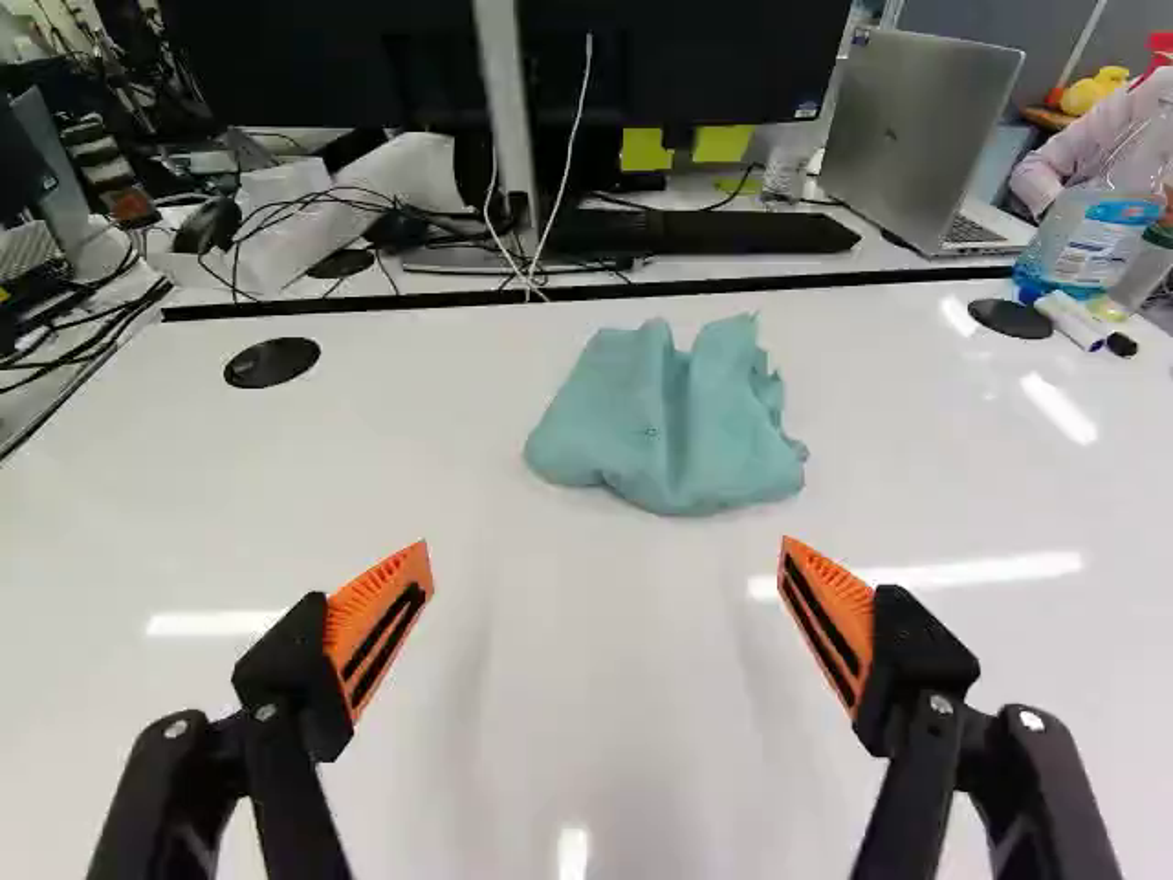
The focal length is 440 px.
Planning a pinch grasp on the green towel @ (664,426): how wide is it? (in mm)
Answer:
211 mm.
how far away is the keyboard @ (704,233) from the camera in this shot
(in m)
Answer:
0.606 m.
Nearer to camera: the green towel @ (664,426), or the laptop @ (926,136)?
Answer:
The green towel.
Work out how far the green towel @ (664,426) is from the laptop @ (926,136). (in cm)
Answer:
58.9 cm.
